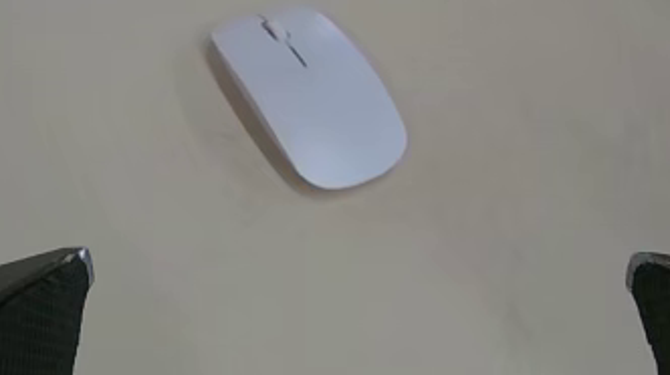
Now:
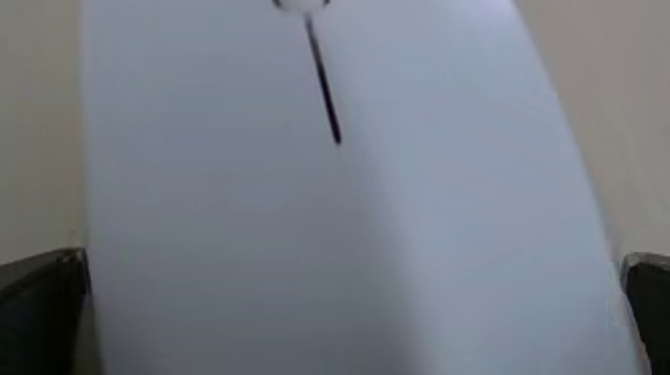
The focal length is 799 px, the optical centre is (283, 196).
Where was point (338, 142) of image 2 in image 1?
[310, 74]
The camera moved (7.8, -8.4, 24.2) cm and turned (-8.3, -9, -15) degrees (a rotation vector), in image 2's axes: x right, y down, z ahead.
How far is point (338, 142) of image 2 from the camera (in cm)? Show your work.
In image 1: (310, 74)
Lens distortion: small
Without the rotation = (310, 74) rotated by (8.3, 9, 15) degrees = (487, -22)
Parallax in y = -22 - 142 = -164 px
Pixels from centre = -22 - 196 = -218 px
Depth = (focal length * move down - pixels from centre * move ahead) / parallax = (799 * (-8.4) - (-218) * 24.2) / (-164) = (-6711.6 - (-5275.6)) / (-164) = -1436 / (-164) = 8.8 cm
